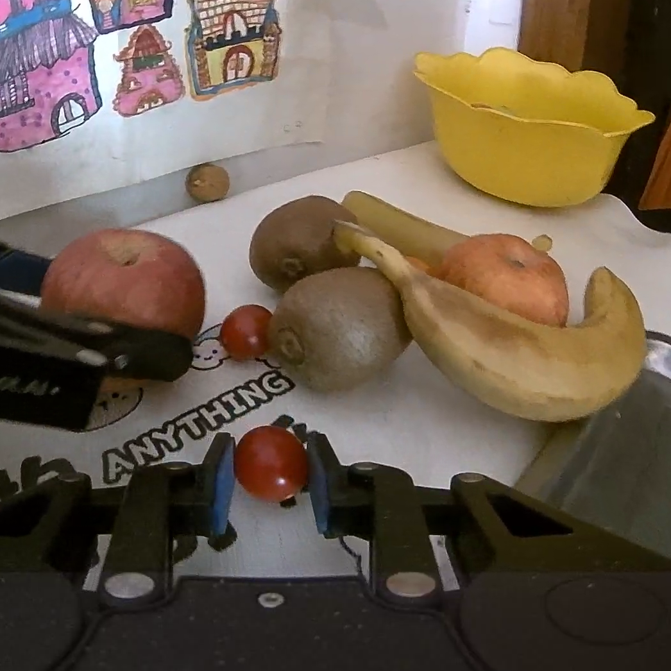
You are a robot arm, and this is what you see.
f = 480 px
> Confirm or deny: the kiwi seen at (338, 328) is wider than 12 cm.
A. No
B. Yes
A
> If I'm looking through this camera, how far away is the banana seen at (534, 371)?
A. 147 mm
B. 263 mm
A
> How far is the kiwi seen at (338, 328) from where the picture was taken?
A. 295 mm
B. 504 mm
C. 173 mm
C
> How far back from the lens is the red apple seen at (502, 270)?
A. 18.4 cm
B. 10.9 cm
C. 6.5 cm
A
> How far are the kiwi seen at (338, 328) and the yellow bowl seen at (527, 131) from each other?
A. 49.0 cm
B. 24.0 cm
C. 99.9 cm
B
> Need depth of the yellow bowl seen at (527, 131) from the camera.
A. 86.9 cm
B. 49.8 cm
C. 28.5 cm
C
